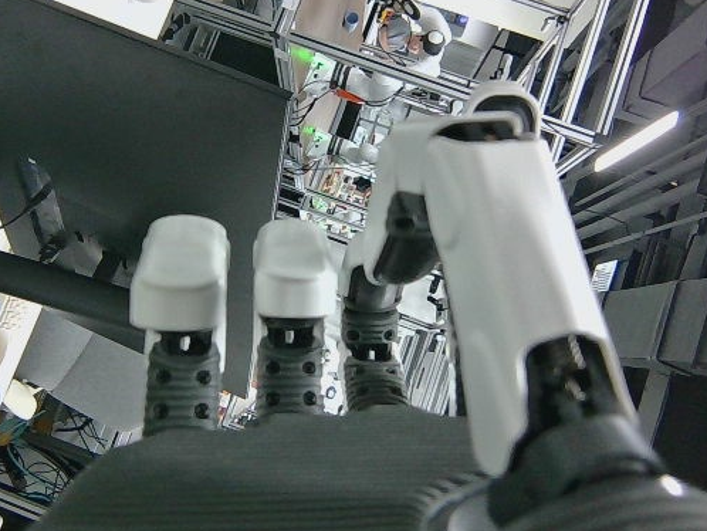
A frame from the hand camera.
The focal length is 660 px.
The distance from the surface at (14, 190) to the surface at (129, 477) is 57.2 centimeters.
The camera sees the surface at (135, 7) at a depth of 108.1 centimeters.
When the surface at (129, 477) and the surface at (284, 26) are compared by camera distance, the farther is the surface at (284, 26).
The range from the camera to the surface at (128, 494) is 18.4 centimeters.
The surface at (135, 7) and the surface at (33, 145) are 58.8 centimeters apart.
A string stretched from the surface at (128, 494) to the surface at (601, 419) would measure 12.9 centimeters.
The surface at (14, 190) lies at roughly 66.5 centimeters from the camera.
The distance from the camera to the surface at (601, 419) is 17.2 centimeters.
